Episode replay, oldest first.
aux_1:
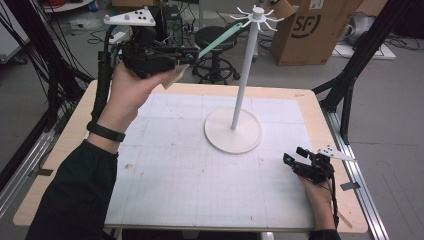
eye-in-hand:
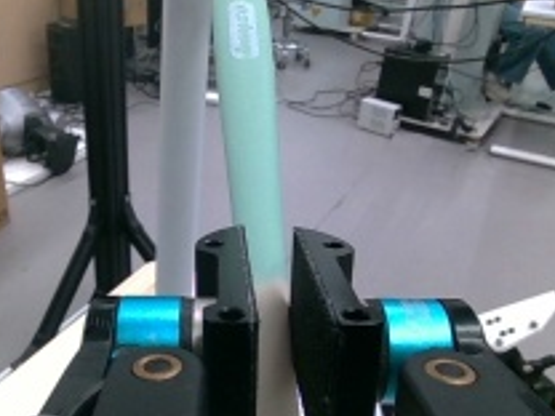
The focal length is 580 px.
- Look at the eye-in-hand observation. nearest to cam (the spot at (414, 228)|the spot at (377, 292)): spot at (377, 292)
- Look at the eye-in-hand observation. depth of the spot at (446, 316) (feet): 0.3
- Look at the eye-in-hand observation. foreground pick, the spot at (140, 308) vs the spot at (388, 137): spot at (140, 308)
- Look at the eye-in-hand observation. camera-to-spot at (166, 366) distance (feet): 0.2
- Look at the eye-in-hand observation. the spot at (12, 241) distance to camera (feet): 6.3
